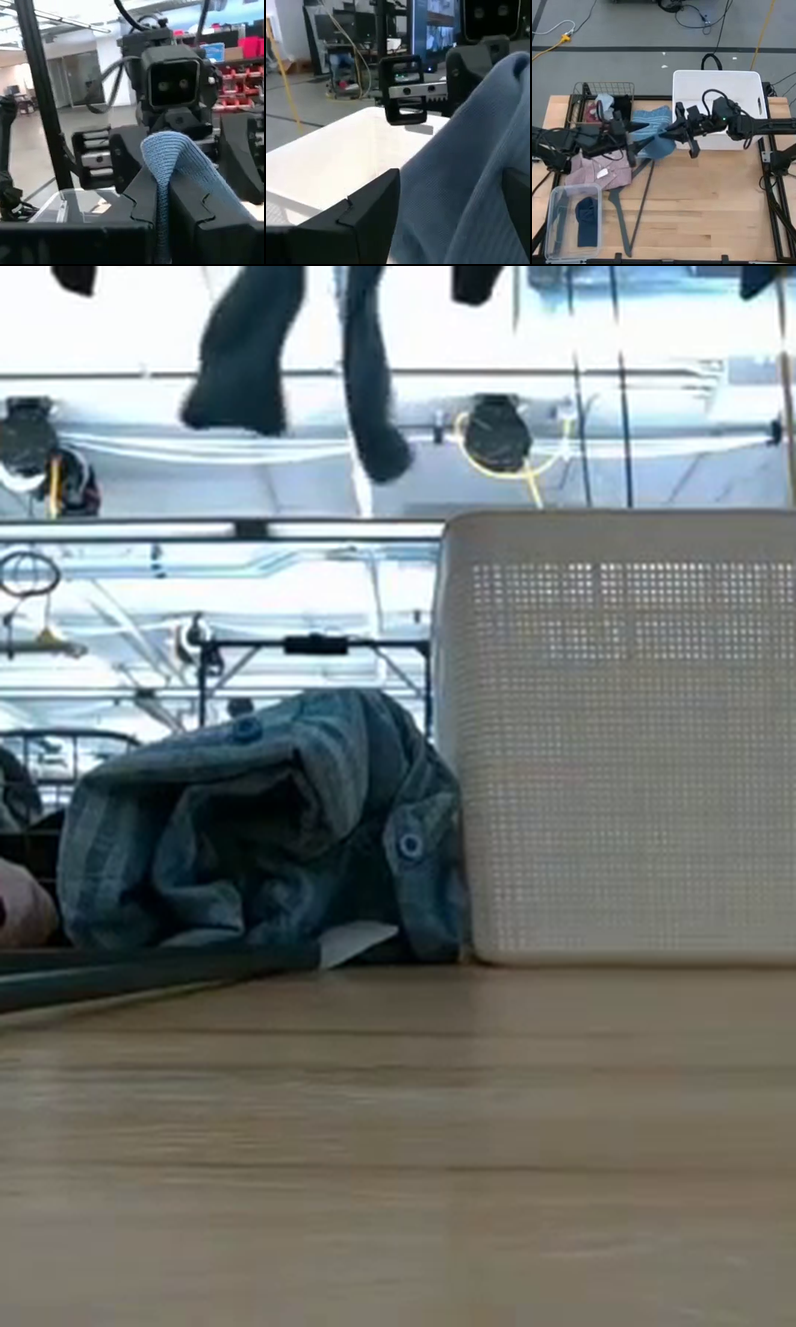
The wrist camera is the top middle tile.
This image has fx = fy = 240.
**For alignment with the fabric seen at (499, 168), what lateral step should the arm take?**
22 millimetres right.

